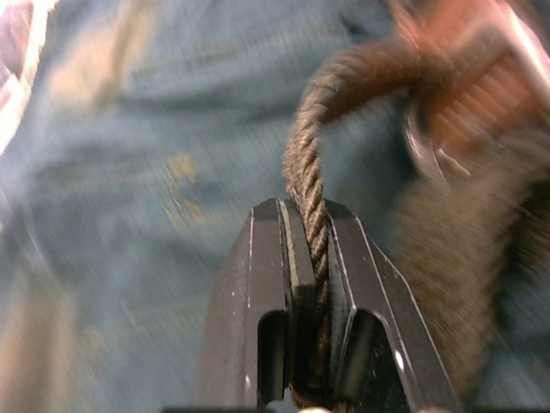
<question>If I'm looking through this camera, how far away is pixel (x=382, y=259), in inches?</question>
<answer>It's 2.6 inches away.</answer>
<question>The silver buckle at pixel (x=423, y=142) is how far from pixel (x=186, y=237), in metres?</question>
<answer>The distance is about 0.126 metres.</answer>
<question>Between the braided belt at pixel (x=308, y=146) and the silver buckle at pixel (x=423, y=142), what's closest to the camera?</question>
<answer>The braided belt is the nearer one.</answer>
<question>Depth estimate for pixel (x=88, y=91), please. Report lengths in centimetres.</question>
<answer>31.5 centimetres.</answer>
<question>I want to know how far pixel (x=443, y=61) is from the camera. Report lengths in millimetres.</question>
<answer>That's 110 millimetres.</answer>
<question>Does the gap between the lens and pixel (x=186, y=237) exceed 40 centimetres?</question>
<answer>Nope</answer>
